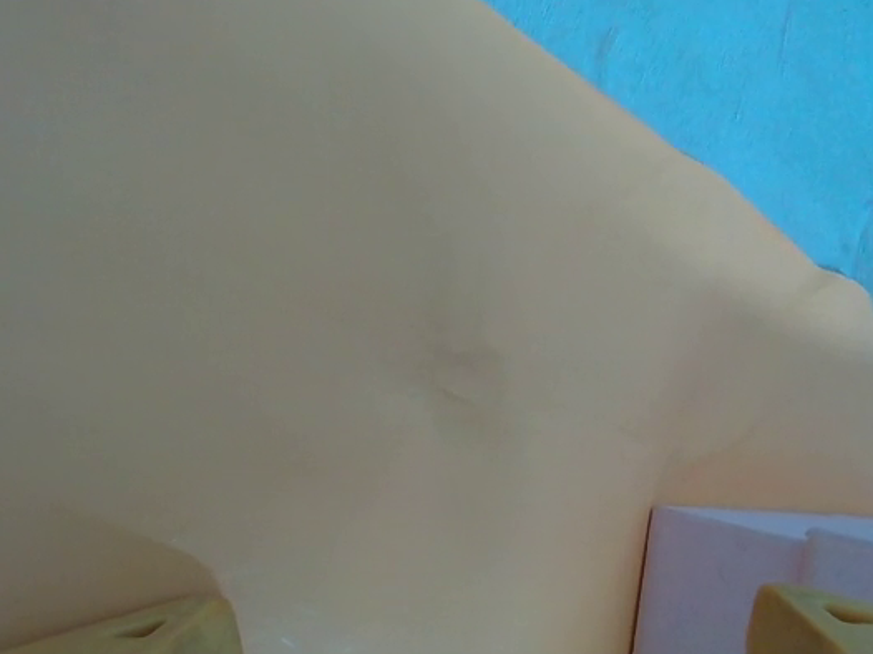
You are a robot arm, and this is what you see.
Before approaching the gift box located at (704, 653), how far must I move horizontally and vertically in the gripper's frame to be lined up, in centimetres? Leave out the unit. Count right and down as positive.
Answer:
(5, 4)
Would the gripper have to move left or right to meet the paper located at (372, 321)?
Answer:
left
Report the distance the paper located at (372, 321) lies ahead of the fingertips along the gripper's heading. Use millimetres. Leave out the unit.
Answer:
33
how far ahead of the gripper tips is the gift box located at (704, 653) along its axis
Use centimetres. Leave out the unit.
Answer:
3
